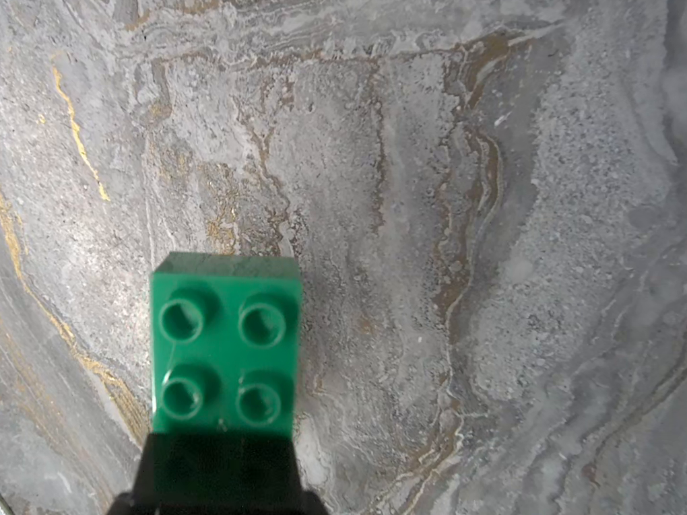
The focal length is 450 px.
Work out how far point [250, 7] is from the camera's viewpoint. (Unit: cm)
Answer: 19.9
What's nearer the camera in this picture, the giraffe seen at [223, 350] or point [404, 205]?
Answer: giraffe seen at [223, 350]
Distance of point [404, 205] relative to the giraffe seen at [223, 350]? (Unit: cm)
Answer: 15.4
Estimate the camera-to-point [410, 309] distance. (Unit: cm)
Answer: 24.3
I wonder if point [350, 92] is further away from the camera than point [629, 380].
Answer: No
